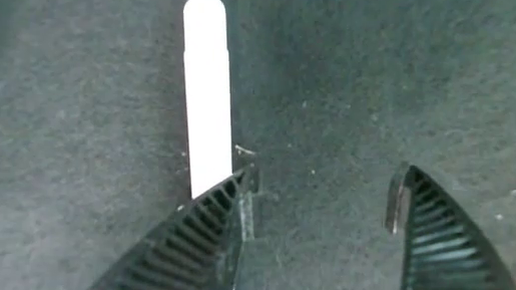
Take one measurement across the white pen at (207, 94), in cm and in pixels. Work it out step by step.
Real span ~ 1.5 cm
Opposite edges: (185, 96), (229, 94)
Span in pixels = sqrt((229 - 185)**2 + (96 - 94)**2) = 44 px
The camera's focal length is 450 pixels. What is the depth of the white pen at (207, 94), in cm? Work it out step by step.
Depth = focal length * real span / span in pixels = 450 * 1.5 / 44 = 15.3 cm
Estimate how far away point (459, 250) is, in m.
0.094
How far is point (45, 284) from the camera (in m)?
0.169
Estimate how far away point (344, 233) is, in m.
0.175
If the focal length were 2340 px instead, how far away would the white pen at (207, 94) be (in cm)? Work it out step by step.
Depth = focal length * real span / span in pixels = 2340 * 1.5 / 44 = 79.8 cm
